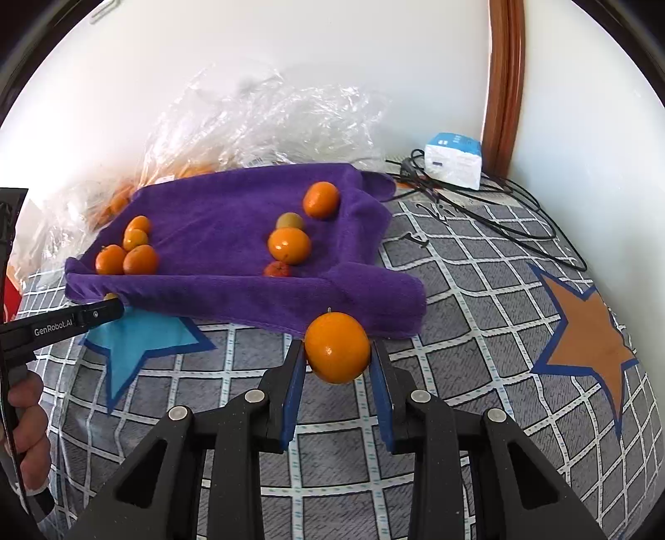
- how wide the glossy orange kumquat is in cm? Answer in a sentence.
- I'd say 2.9 centimetres.
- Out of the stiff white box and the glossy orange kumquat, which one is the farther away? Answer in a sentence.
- The stiff white box, it's more distant.
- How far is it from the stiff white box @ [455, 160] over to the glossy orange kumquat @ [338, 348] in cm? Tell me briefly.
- roughly 33.8 centimetres
